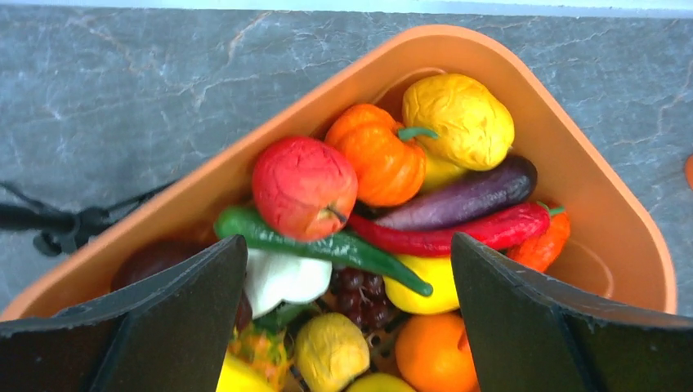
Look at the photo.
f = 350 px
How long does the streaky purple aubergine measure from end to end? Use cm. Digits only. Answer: 12.4
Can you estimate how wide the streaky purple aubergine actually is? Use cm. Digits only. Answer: 3.1
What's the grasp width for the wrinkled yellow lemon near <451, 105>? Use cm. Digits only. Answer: 6.1
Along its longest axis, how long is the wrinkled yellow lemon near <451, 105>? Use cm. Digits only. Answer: 8.6
